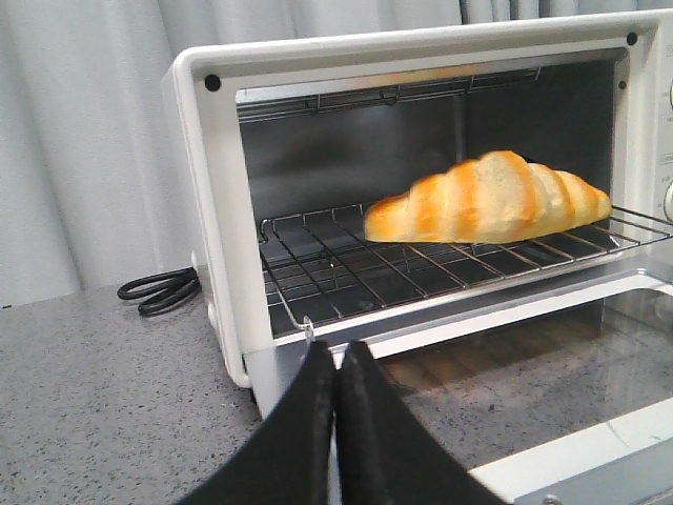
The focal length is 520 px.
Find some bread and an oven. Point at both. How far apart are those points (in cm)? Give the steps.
Bread: at (494, 199), depth ≈ 30.6 cm
Oven: at (527, 349), depth ≈ 33.5 cm
Offset in the image plane ≈ 9.9 cm
Depth offset = 33.5 − 30.6 = 2.9 cm
Total distance = √(offset in the image plane² + depth offset²) = √(9.9² + 2.9²) = 10.3 cm
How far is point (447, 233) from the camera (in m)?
0.314
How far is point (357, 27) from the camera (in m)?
0.609
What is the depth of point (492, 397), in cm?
29.3
